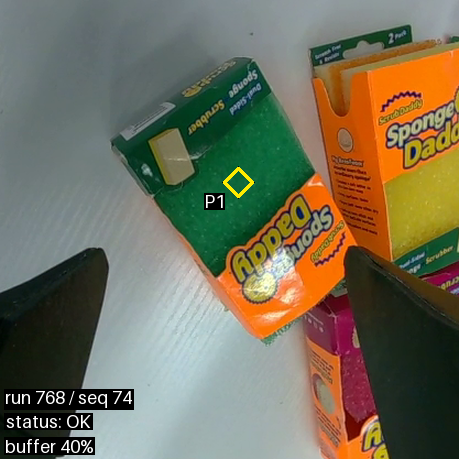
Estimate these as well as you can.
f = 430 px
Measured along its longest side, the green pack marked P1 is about 12 centimeters.
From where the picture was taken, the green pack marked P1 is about 19 centimeters away.
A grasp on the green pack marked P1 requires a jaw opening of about 7 centimeters.
